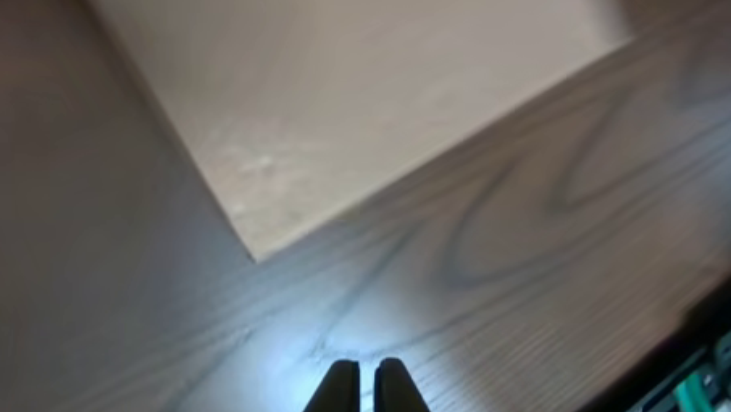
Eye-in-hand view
Q1. which of point (428,296) and point (588,37) does the camera see from farther away
A1. Point (428,296)

Q2. Between point (336,25) and point (113,357), which is further from where the shot was taken?
A2. Point (113,357)

Q3. Which is the closer of the two, point (113,194) or point (510,79)?
A3. Point (510,79)

Q4. I want to know how far point (428,296) is from point (113,194). (in millimetres)
A4. 200 millimetres

Q5. Length of the straight line joining point (113,357) and point (510,79) in millimetres?
A5. 252 millimetres

Q6. Is point (158,159) more distant from the camera than 200 millimetres?
A6. Yes

